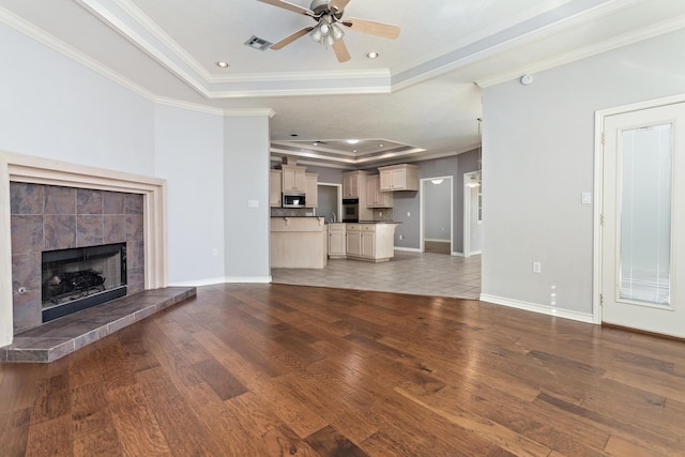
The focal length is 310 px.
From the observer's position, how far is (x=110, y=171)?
3.44 m

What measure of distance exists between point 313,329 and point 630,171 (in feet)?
10.7

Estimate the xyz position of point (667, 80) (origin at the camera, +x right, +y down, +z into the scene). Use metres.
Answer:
(2.72, -1.24, 2.60)

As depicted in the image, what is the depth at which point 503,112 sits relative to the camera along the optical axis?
3582mm

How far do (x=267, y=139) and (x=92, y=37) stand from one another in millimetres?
2325

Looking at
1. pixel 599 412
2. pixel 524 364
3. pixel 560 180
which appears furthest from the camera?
pixel 560 180

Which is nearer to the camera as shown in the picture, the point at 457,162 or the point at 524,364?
the point at 524,364

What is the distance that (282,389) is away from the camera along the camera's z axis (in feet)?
6.07

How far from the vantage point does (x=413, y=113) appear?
4957mm

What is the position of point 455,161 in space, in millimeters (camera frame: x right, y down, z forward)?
(3015, -1800, 8281)

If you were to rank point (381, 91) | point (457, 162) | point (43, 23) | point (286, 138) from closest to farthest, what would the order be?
point (43, 23) → point (381, 91) → point (286, 138) → point (457, 162)

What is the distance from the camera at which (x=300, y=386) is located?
73.9 inches

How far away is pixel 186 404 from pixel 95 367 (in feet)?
3.08

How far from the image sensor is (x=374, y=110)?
4742 mm

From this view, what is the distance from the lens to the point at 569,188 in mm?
3146

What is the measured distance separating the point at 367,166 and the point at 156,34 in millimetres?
7421

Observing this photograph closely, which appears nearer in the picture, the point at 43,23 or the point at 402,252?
the point at 43,23

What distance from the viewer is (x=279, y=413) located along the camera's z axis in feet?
5.31

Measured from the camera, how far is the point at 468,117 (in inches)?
205

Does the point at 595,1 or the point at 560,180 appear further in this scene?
the point at 560,180

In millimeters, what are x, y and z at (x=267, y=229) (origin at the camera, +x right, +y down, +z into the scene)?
(-1188, 17, 4883)

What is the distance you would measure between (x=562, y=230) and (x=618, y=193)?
555 mm

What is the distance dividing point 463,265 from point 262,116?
4897 mm
